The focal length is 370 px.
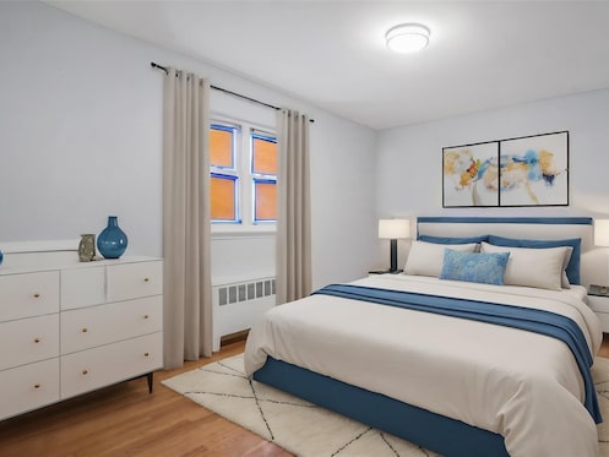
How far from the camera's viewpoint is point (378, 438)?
1923 mm

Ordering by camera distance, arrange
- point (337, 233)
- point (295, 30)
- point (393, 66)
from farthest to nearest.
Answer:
point (337, 233)
point (393, 66)
point (295, 30)

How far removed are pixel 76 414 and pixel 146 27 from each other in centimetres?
259

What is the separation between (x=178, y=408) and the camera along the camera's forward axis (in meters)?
2.34

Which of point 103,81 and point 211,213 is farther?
point 211,213

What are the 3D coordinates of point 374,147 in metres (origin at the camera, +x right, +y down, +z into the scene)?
(1.01, -1.16, 5.24)

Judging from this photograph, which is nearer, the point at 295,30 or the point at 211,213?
the point at 295,30

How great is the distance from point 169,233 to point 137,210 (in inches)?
11.3

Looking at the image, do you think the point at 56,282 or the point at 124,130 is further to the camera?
the point at 124,130

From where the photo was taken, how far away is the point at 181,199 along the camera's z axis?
3.06 metres

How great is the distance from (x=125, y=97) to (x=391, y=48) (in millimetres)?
1994

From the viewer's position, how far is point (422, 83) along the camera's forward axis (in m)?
3.51

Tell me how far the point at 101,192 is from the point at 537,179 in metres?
4.15

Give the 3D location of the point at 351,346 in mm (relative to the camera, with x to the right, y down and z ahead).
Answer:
(263, 652, 2045)

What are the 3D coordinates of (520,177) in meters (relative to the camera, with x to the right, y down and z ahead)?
(2.42, -0.58, 3.99)

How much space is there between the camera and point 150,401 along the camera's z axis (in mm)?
2443

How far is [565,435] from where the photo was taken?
54.1 inches

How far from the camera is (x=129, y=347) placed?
97.1 inches

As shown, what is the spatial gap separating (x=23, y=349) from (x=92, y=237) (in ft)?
2.43

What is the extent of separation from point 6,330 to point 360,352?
183cm

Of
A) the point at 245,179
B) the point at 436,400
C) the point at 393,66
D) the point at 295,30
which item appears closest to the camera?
the point at 436,400

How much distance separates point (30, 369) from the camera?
2081 mm

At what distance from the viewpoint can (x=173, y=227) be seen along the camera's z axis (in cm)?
305
